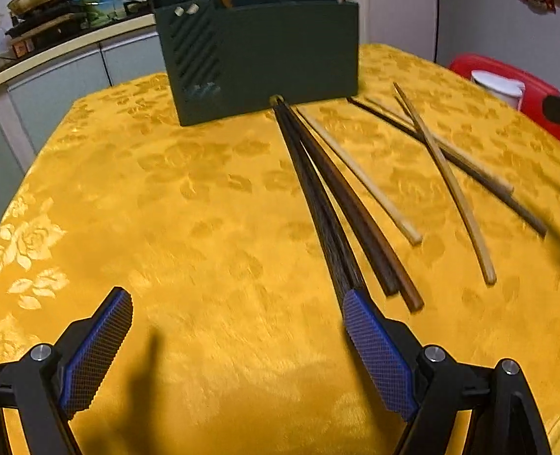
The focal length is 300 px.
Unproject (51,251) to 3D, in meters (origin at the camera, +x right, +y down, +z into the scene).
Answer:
(-0.161, 0.020, 0.170)

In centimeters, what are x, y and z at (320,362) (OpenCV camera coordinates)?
(1.9, 5.9, 12.3)

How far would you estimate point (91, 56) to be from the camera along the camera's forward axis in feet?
2.271

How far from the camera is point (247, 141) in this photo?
259 millimetres

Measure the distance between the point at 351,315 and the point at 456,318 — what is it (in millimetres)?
67

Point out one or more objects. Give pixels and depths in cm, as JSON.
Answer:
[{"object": "yellow tablecloth", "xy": [188, 230], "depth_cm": 18.3}, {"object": "dark green utensil holder", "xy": [260, 48], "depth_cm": 25.6}]

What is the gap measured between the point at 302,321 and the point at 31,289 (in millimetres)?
172

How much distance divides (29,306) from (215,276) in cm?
12.4

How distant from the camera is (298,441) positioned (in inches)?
3.87

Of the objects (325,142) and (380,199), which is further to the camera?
(325,142)

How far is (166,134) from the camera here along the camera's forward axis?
0.925ft

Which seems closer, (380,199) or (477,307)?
(477,307)

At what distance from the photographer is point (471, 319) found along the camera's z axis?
0.130 m

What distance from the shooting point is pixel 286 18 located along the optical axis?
0.240 meters

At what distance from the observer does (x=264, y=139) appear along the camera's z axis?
0.855ft

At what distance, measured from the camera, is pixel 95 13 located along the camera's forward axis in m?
0.946

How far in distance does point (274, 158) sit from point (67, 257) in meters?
0.174

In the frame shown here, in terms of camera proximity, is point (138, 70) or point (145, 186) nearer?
point (145, 186)
